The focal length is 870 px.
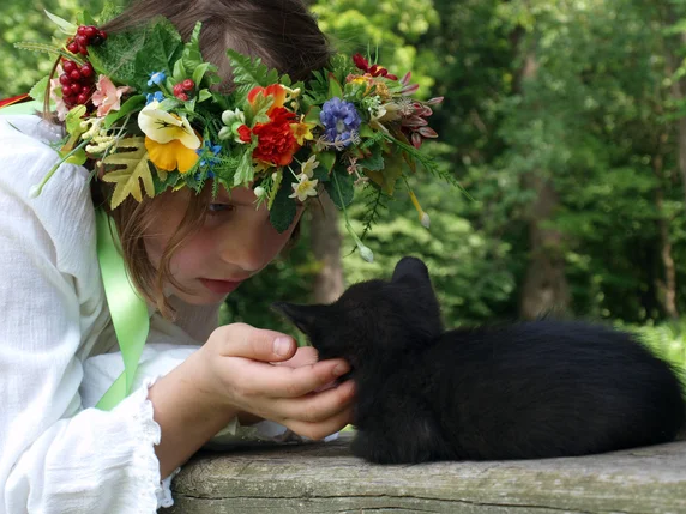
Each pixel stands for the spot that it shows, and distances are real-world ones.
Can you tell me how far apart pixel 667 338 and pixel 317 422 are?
7072 millimetres

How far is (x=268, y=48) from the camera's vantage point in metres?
2.10

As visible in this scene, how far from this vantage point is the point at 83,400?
201 cm

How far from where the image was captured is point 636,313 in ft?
72.3

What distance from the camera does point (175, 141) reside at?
1.96m

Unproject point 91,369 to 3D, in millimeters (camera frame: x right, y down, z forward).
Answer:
(-596, 267, 2059)

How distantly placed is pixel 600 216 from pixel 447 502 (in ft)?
54.3

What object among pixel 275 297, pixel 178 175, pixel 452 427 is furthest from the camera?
pixel 275 297

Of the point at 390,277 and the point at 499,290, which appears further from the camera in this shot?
the point at 499,290

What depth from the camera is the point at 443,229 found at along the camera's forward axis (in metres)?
16.0

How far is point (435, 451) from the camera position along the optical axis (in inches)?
62.5

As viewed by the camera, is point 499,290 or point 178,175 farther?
point 499,290

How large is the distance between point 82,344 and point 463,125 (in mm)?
18729

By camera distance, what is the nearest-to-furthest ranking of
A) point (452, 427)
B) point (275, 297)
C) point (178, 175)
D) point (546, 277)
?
1. point (452, 427)
2. point (178, 175)
3. point (275, 297)
4. point (546, 277)

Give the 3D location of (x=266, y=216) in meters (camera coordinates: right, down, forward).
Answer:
(-0.18, -0.10, 2.07)

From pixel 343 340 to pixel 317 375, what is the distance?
11 centimetres

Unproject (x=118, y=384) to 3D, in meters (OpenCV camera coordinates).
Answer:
(-0.51, 0.29, 1.97)

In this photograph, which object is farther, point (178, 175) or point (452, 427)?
point (178, 175)

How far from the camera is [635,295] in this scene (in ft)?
74.1

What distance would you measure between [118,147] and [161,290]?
13.8 inches

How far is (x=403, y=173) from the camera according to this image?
2239 mm

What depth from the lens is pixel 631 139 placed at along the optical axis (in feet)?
64.1

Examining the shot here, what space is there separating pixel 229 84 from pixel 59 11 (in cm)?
1067
